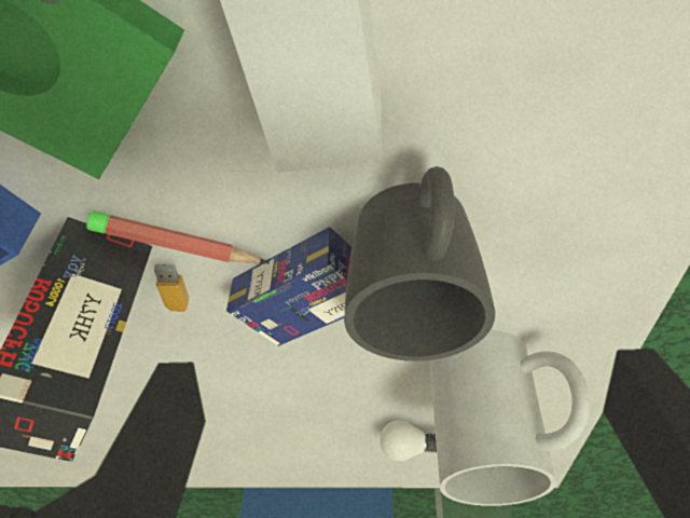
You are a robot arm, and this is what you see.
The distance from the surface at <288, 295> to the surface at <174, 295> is 8 centimeters.
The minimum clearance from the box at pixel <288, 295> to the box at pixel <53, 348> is 5 centimeters.
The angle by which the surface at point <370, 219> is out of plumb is 7 degrees.
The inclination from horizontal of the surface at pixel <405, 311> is 85 degrees.
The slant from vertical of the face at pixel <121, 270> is 0 degrees.
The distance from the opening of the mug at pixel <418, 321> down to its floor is 6 centimeters.
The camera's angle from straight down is 48 degrees.
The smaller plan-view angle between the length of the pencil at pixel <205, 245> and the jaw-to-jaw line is 21 degrees.
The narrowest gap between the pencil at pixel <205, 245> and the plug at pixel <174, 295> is 2 centimeters.
